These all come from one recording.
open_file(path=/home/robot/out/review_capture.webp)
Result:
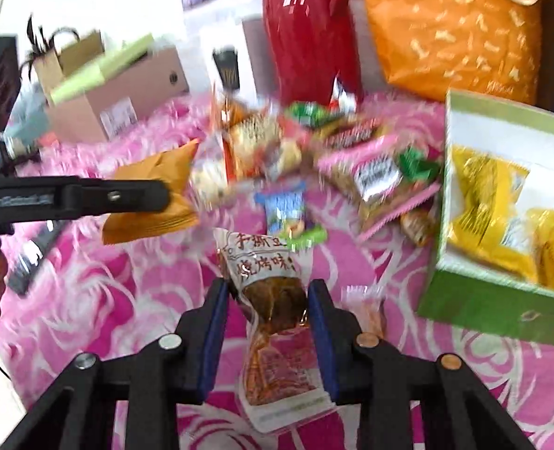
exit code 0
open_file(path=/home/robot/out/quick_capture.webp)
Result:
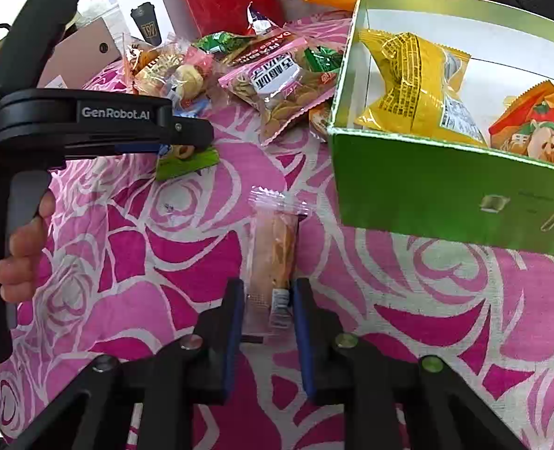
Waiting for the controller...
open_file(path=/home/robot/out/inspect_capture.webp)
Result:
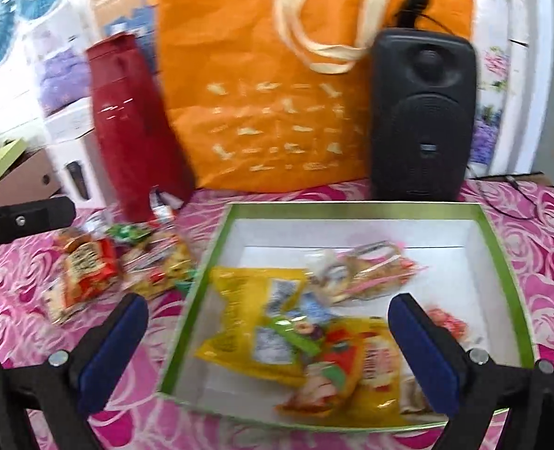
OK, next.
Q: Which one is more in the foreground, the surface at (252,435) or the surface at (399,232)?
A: the surface at (252,435)
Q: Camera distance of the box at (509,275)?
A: around 7.4 in
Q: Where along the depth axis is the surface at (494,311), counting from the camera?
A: around 8.1 in
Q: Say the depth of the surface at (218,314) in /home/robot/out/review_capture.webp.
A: around 3.6 in
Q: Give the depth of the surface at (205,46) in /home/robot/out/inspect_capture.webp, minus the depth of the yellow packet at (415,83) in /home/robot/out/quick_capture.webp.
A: 5.9 in
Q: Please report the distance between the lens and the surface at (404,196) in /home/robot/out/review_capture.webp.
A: around 8.2 in
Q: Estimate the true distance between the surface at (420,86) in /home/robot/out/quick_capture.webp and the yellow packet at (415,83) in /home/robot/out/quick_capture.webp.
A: around 0.1 in
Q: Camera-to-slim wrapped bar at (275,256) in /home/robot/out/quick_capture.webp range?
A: around 5.0 in
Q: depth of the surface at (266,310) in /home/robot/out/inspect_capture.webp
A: around 9.0 in
